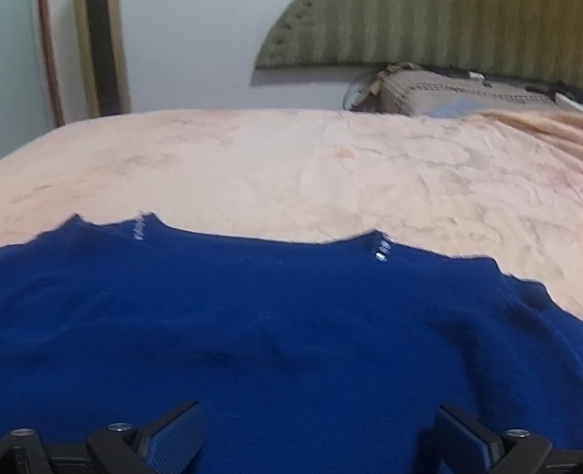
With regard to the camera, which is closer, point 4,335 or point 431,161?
point 4,335

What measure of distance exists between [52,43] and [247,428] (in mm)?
1614

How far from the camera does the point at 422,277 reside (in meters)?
0.259

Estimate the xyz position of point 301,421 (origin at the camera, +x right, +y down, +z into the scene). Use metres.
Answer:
(0.004, 0.075, 0.171)

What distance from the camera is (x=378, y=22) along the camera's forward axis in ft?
4.158

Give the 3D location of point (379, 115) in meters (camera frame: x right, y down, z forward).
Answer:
(0.127, -0.185, 0.644)

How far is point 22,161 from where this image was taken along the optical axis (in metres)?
0.579

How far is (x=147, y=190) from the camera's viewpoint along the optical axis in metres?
0.419

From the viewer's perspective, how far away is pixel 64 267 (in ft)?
0.959

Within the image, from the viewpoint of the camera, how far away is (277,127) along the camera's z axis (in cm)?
59.3

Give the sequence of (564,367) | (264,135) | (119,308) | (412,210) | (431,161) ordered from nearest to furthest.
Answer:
(564,367), (119,308), (412,210), (431,161), (264,135)

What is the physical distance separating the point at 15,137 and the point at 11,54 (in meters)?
0.279

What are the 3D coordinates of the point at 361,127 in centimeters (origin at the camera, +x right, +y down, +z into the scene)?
(9.1, -14.7, 57.6)

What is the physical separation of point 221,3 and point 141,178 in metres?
1.090

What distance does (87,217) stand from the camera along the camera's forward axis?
0.377 metres

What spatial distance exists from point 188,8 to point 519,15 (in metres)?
1.051

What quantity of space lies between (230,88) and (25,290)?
127.1cm

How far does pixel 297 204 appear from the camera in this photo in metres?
0.371

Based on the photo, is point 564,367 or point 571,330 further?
point 571,330

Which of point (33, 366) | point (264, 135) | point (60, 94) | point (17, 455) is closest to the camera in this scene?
point (17, 455)

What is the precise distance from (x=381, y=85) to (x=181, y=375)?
3.967 ft

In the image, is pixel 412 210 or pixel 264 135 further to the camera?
pixel 264 135

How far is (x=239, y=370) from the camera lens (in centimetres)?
19.5
